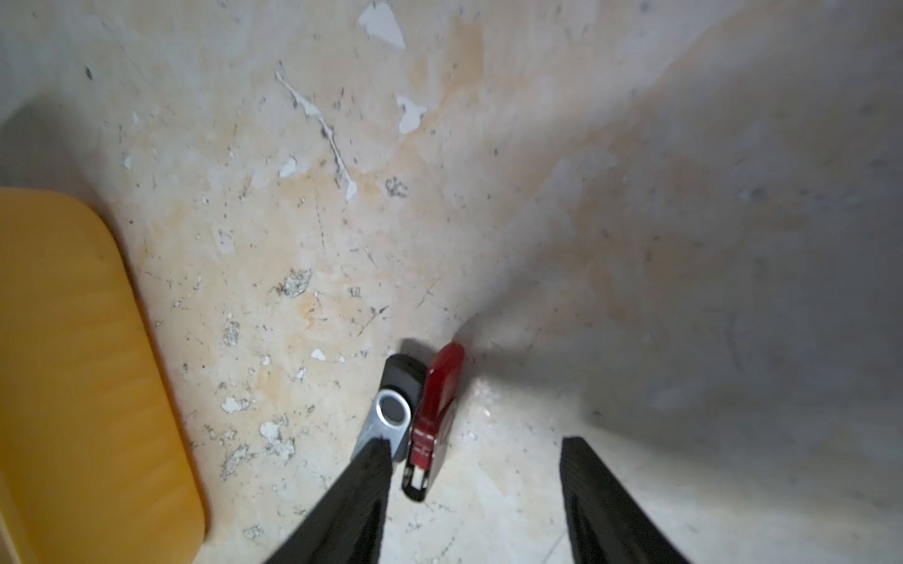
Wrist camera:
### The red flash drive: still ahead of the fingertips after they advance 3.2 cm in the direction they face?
no

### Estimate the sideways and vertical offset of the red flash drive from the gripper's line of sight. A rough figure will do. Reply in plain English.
In the plane normal to the approach direction, the tool must move to align with the red flash drive by 1 cm left and 0 cm up.

